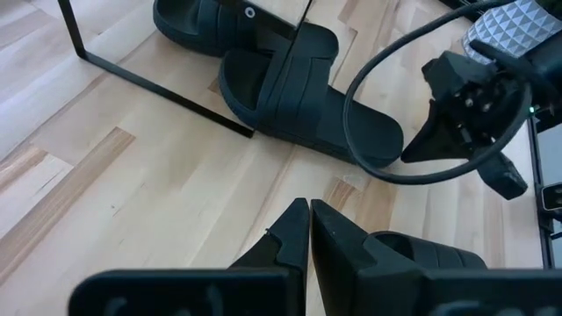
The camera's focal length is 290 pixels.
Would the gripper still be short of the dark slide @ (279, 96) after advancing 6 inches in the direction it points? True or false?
true
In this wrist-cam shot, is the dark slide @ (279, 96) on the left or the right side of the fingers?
Left, that's it.
